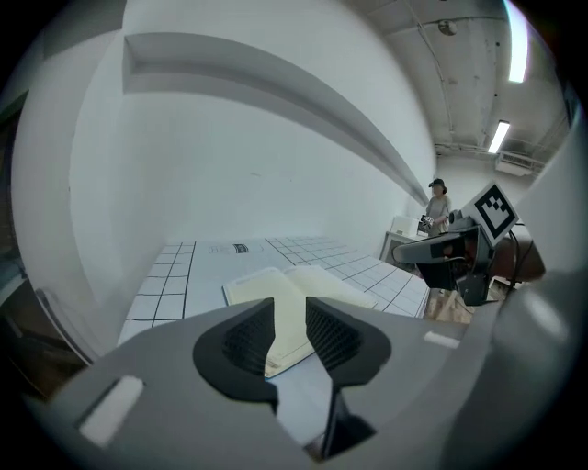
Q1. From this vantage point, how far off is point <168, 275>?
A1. It's about 260 mm away.

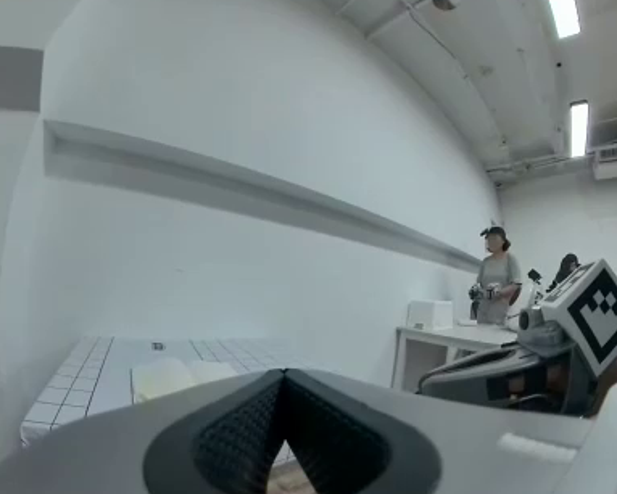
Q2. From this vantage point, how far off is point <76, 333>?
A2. It's about 611 mm away.

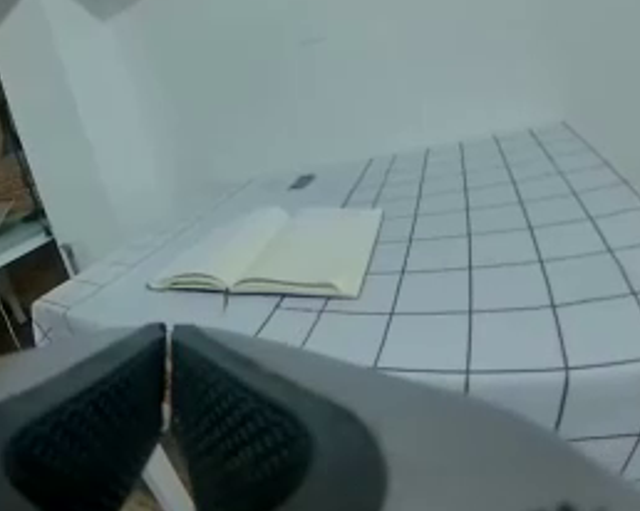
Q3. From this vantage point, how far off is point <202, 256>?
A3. It's about 529 mm away.

